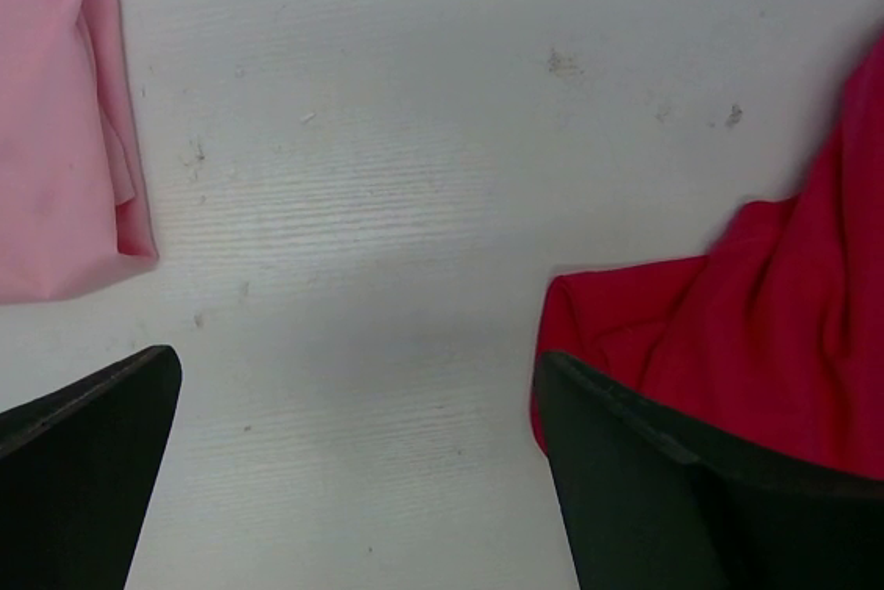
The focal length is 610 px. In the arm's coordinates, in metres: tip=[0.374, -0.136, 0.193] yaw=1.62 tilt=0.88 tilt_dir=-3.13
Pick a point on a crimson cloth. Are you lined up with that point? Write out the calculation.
Crimson cloth: pixel (754, 335)
Spot straight below the gripper: (354, 320)
Error right in the image ≈ 0.184 m
Error up in the image ≈ -0.003 m
Image right, in the arm's axes = (cos(yaw), sin(yaw)) = (cos(1.62), sin(1.62)) = (-0.049, 0.999)
Image up, in the arm's axes = (-sin(yaw), cos(yaw)) = (-0.999, -0.049)
Move = error right · image right + error up · image up = 0.184 · (-0.049, 0.999) + (-0.003) · (-0.999, -0.049) = (-0.006, 0.184) m
New position = tip + move = (0.374, -0.136) + (-0.006, 0.184) = (0.368, 0.048) m
Length of the move = √((-0.006)² + 0.184²) = 0.184 m
Lined up (within 0.02 m)? 0.184 ≥ 0.02, so no
